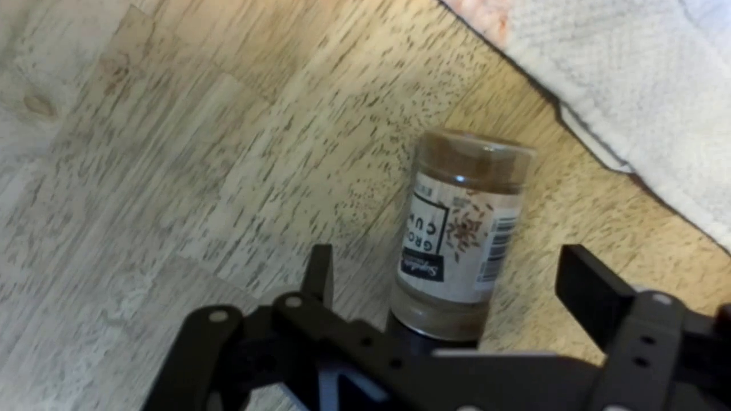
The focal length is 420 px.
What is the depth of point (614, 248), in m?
0.217
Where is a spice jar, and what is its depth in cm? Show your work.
Pixel: (465, 228)
Opposite edges: (404, 233), (505, 255)
Span in pixels = sqrt((505 - 404)^2 + (255 - 233)^2) = 103 px
Actual span: about 4.3 cm
Depth = focal length * actual span / span in pixels = 420 * 4.3 / 103 = 17.5 cm
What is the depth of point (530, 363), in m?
0.093
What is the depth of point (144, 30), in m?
0.167
